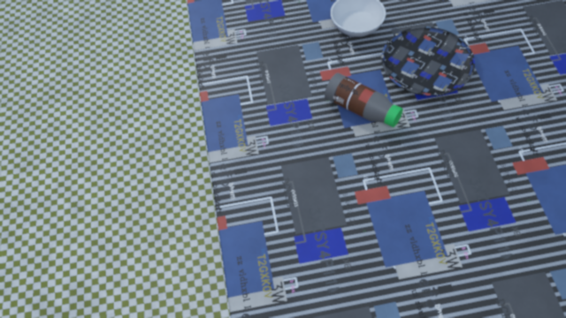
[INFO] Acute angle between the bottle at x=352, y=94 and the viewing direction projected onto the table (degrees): 50
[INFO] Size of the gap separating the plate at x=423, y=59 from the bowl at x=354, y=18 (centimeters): 2.5
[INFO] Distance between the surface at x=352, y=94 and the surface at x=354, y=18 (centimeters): 18.8
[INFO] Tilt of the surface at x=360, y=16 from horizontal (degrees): 0
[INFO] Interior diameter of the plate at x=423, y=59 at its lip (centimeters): 13.5
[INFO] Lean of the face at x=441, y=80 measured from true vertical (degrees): 90
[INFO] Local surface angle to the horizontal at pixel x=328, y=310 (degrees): 0
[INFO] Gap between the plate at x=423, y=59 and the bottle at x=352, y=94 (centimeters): 3.9
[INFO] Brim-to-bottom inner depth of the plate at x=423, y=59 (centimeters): 1.1
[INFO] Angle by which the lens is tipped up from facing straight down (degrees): 34
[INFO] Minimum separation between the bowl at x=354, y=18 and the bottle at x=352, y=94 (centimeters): 8.8
